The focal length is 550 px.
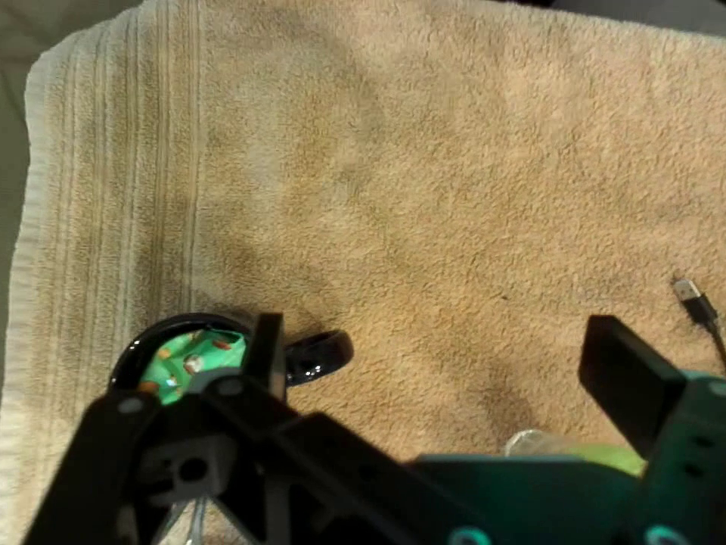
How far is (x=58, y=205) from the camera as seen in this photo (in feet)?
1.097

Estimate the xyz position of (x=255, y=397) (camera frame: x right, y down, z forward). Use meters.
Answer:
(-0.022, 0.025, 0.110)

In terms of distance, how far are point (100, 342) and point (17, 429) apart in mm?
70

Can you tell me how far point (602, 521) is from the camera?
0.084m

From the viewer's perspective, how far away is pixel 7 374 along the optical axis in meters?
0.323

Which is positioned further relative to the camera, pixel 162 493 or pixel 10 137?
pixel 10 137

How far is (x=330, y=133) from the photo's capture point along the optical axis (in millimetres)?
362

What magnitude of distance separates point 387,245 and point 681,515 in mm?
285

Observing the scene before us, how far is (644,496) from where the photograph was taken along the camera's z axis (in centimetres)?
7.9

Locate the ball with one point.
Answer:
(617, 458)

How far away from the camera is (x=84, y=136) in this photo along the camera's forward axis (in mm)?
339

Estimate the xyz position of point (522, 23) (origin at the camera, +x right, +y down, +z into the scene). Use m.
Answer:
(0.107, -0.168, 0.385)

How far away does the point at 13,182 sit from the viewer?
1.060 m

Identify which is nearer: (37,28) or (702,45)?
(702,45)

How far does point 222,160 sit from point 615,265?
0.879ft

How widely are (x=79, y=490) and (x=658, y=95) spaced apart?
42.6 cm

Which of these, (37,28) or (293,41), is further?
(37,28)

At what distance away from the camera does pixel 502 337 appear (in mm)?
367
